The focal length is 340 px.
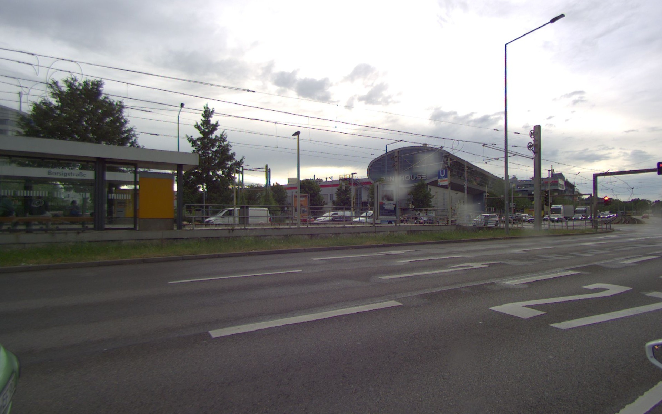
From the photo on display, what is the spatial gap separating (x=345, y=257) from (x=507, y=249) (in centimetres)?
635

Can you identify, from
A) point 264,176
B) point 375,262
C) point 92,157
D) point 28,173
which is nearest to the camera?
point 375,262

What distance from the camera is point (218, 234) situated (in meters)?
12.8

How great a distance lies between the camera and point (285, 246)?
11.6 meters

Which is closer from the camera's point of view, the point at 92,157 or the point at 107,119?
the point at 92,157

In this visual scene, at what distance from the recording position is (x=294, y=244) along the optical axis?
12.2 meters

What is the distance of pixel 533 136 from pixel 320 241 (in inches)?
764

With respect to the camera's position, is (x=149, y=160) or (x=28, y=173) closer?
(x=149, y=160)

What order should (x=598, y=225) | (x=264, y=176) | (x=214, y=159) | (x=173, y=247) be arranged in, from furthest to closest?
(x=264, y=176), (x=214, y=159), (x=598, y=225), (x=173, y=247)

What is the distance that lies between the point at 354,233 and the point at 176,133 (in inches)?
1023

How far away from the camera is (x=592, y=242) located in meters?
15.1

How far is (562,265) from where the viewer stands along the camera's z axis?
907 cm

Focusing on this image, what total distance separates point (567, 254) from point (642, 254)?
2574 millimetres

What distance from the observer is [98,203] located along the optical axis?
10934mm

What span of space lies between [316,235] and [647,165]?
33.1 metres

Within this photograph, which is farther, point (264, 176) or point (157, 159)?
point (264, 176)

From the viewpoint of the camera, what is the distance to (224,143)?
121 feet

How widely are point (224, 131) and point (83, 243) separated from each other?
28933 mm

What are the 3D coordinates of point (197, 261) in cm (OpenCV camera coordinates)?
(-367, 134, 913)

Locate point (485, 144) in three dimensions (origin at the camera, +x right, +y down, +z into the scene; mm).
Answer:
(12259, -5054, 27415)

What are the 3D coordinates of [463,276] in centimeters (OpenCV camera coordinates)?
(287, 142, 752)

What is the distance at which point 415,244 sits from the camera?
13798 millimetres

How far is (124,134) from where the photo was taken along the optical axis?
30.2m
